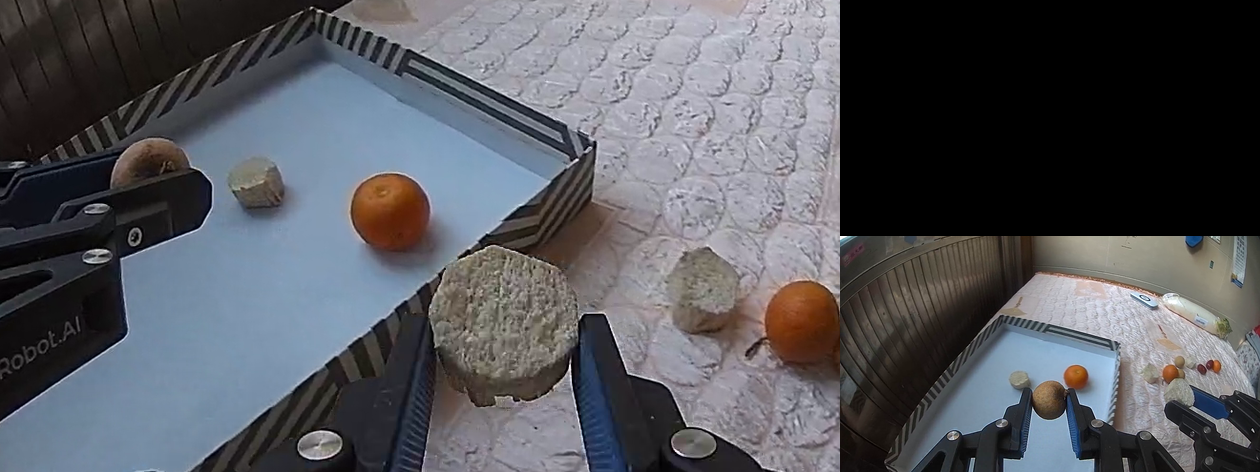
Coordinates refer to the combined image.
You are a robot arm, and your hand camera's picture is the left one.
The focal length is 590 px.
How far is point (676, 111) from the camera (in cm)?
33.0
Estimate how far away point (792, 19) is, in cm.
42.6
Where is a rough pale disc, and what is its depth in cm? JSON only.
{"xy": [505, 323], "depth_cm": 11.2}
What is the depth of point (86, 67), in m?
0.380
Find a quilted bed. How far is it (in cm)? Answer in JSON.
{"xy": [680, 80], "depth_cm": 35.5}
